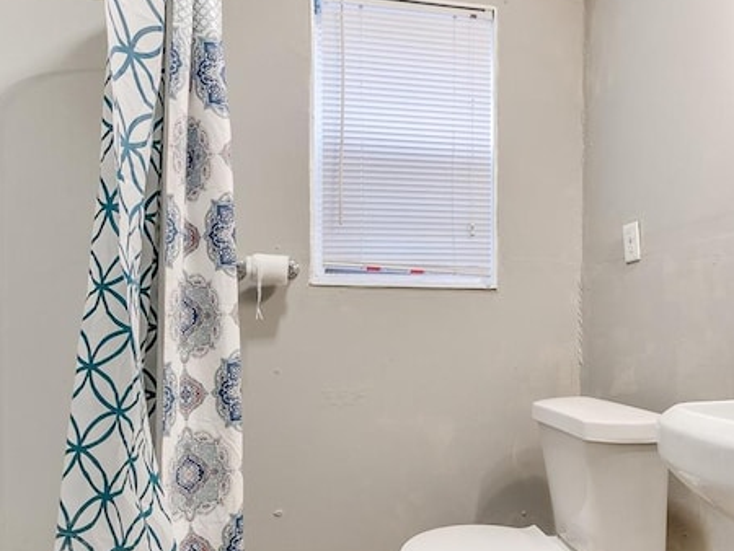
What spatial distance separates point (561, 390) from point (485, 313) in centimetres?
35

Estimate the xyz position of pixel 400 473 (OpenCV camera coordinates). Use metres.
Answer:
(0.10, 0.60, 1.54)

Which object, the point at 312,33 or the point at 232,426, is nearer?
the point at 232,426

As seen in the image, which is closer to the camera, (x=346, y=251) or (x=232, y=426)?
(x=232, y=426)

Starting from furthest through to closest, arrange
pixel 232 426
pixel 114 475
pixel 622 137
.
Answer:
pixel 622 137 → pixel 232 426 → pixel 114 475

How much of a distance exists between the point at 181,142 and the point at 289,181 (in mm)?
635

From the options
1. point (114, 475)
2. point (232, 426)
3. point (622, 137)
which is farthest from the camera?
point (622, 137)

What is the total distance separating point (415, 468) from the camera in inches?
60.6

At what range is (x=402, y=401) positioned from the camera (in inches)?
61.3

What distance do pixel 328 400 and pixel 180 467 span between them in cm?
62

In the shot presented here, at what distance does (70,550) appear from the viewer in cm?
72

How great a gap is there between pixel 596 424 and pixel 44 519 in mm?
1364

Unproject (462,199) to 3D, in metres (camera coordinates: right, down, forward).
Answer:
(0.30, -0.23, 1.63)

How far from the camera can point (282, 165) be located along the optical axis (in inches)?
62.2

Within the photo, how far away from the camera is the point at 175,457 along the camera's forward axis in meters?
0.94

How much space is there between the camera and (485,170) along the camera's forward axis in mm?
1647

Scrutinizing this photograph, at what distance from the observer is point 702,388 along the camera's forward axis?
110cm

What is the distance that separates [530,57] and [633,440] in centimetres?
122

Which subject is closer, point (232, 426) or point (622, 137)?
point (232, 426)

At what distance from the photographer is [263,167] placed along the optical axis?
157 cm

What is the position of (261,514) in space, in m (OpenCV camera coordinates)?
(-0.30, 0.68, 1.49)

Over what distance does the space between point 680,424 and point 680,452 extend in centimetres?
3

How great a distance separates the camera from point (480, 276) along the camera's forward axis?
162 cm
